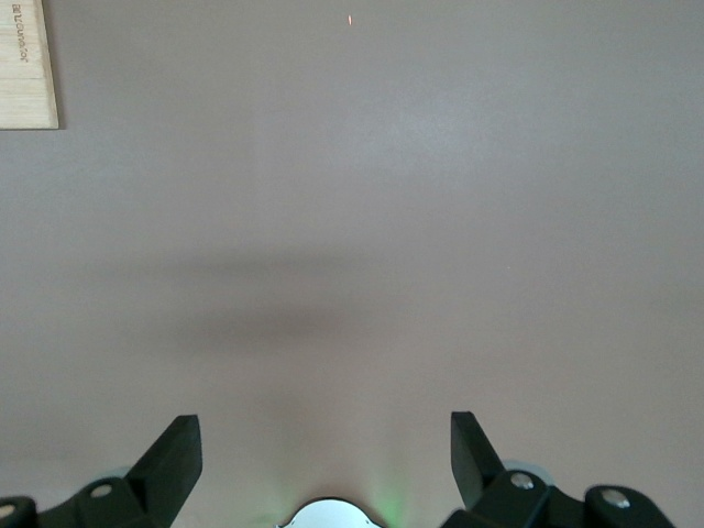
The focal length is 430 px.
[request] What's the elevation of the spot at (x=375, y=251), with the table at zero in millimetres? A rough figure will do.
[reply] 0mm
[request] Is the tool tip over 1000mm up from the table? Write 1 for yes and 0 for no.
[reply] 0
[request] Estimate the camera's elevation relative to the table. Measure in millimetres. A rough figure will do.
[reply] 623mm
